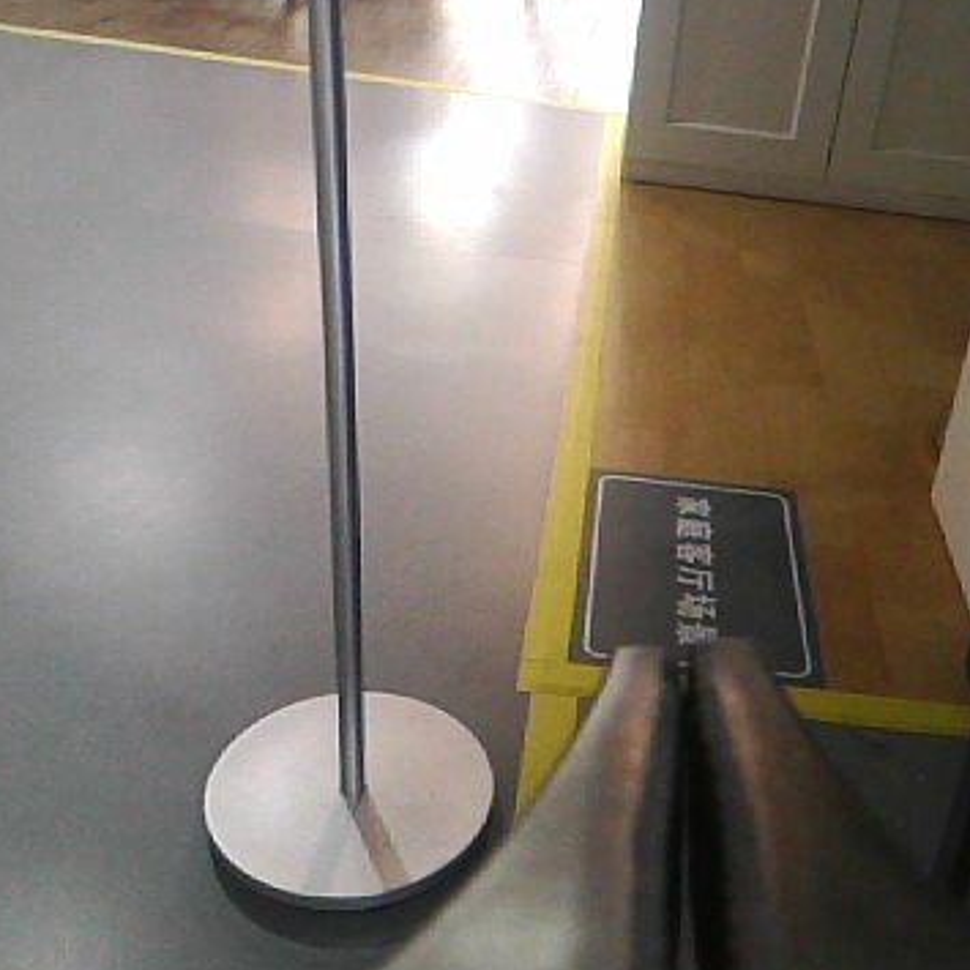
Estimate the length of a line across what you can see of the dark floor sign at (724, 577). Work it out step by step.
Physical size ~ 29.6 cm
Edges: (584, 564), (806, 586)
Apparent size = sqrt((806 - 584)**2 + (586 - 564)**2) = 223 px
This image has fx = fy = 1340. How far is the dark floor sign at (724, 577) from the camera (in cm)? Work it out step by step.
Distance from the camera = focal length * physical size / apparent size = 1340 * 29.6 / 223 = 177.9 cm
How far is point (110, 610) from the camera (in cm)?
157.1
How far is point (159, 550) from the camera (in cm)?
168.5
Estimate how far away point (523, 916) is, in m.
0.075
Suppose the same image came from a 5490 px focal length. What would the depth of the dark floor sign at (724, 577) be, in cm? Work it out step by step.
Distance from the camera = focal length * physical size / apparent size = 5490 * 29.6 / 223 = 728.7 cm
